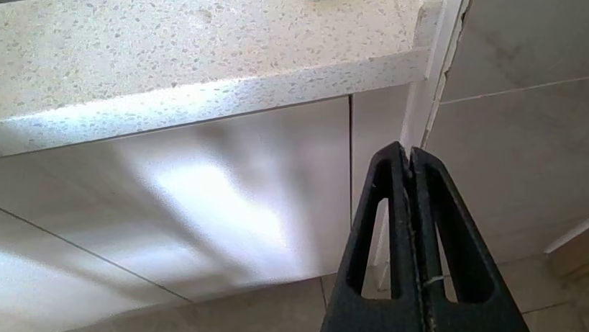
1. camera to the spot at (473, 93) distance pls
~338 millimeters
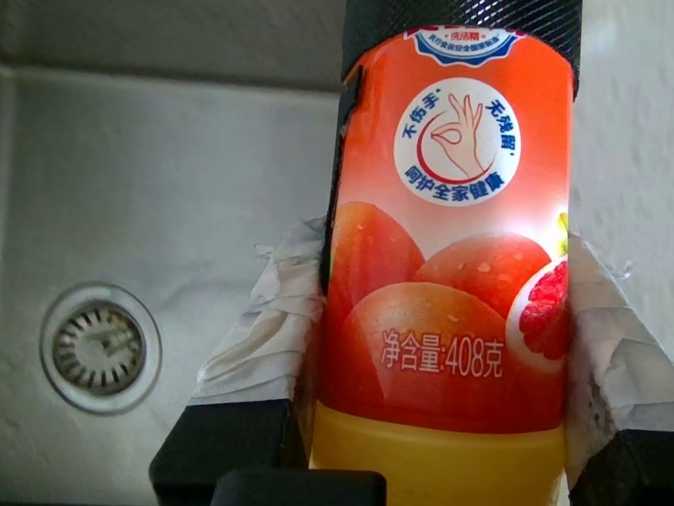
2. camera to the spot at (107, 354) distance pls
~451 millimeters
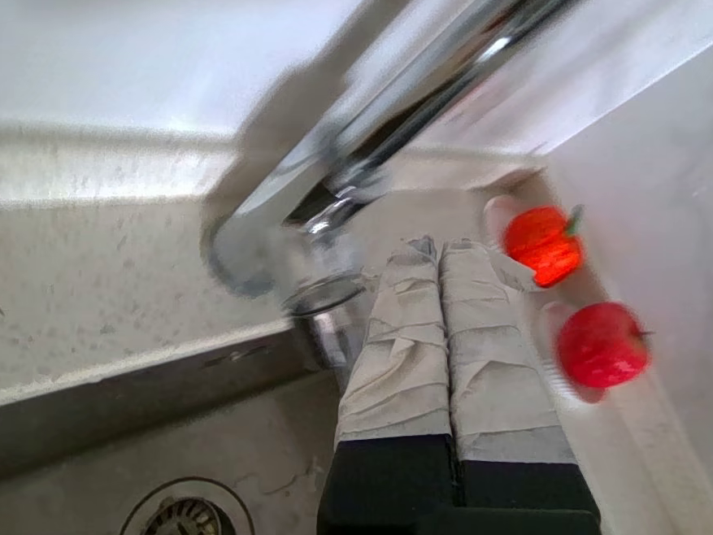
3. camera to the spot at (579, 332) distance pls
~488 millimeters
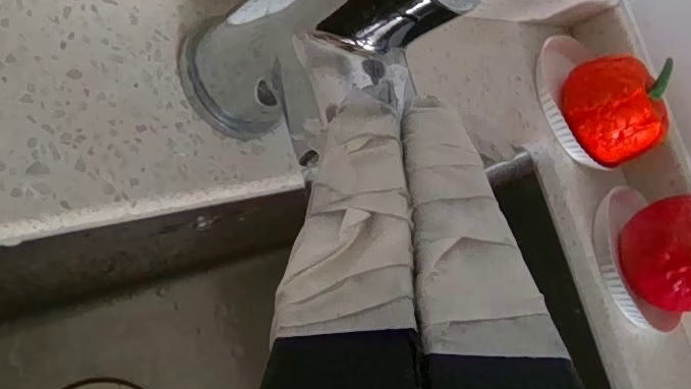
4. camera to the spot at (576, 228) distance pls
~470 millimeters
